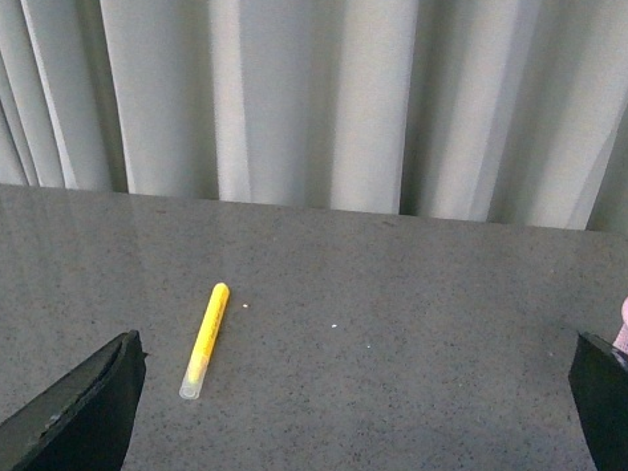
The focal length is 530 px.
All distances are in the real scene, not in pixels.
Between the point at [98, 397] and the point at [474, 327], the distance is forty-six centimetres.
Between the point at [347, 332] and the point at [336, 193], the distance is twenty-five centimetres.
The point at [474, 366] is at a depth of forty-five centimetres.
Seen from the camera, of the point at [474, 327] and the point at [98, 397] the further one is the point at [474, 327].
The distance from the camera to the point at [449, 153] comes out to sixty-four centimetres.
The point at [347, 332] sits forty-eight centimetres from the camera.
